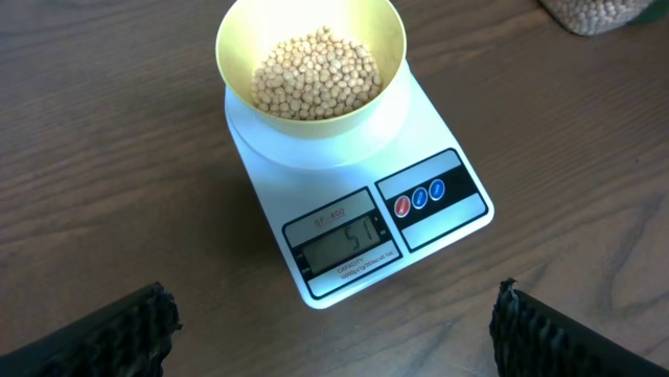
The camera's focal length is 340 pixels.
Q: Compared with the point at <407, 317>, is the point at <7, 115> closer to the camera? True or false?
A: false
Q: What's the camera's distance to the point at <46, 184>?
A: 26.6 cm
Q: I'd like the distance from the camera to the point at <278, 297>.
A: 23.8 cm
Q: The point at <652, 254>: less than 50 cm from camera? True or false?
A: true
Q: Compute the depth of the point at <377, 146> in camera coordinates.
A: 24.1 cm
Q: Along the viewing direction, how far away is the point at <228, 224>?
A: 25.6 cm
